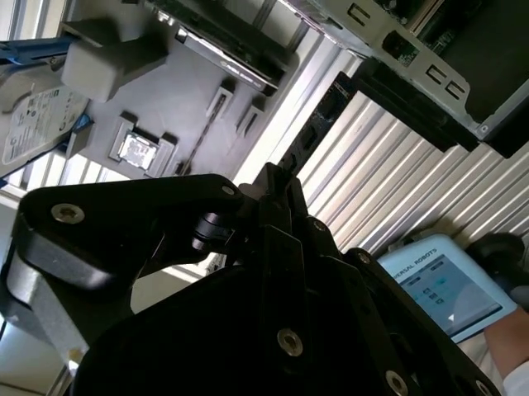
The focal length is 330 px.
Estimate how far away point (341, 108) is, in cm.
13.2
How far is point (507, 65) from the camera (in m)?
0.234
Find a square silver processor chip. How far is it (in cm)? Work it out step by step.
Position in the image: (138, 152)
Edge pixels: (122, 143), (153, 159)
Size in the image = sqrt((153 - 122)**2 + (159 - 143)**2) = 35 px
Actual size ~ 3.7 cm
Depth = focal length * actual size / size in the image = 330 * 3.7 / 35 = 34.9 cm
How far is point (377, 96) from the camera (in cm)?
21.2
